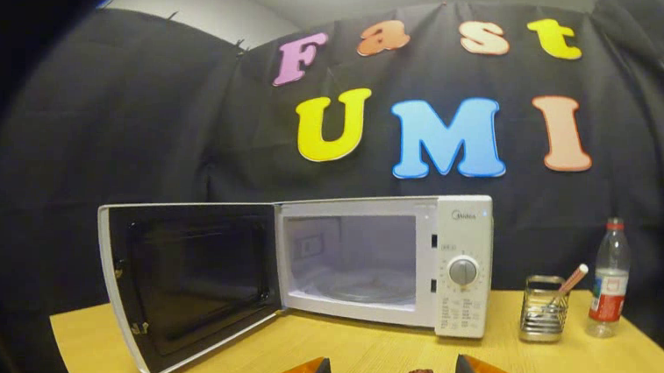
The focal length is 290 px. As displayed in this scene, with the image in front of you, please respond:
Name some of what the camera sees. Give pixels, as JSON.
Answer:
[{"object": "clear plastic bottle", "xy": [609, 279]}, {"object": "metal mesh holder", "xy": [542, 307]}, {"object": "white microwave", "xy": [390, 263]}]

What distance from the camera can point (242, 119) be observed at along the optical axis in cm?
127.6

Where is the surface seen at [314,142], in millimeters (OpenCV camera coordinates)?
(-69, -189, 1060)

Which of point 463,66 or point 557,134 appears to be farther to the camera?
point 463,66

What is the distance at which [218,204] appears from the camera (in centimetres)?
42.8

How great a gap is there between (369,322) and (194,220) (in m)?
0.345

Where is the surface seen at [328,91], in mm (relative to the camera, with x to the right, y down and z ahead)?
(-33, -438, 1100)

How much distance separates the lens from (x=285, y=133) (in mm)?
1143

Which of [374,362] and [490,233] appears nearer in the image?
[374,362]

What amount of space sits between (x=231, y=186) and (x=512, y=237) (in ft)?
3.571

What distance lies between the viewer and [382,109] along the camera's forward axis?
0.952 meters

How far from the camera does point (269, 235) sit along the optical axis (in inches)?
20.28

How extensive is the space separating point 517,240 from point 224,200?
44.06 inches

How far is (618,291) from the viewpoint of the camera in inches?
9.13

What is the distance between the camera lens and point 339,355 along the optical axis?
323 millimetres

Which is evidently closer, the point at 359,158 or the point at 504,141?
the point at 504,141

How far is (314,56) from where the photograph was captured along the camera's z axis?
47.60 inches

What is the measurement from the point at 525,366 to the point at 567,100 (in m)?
0.889
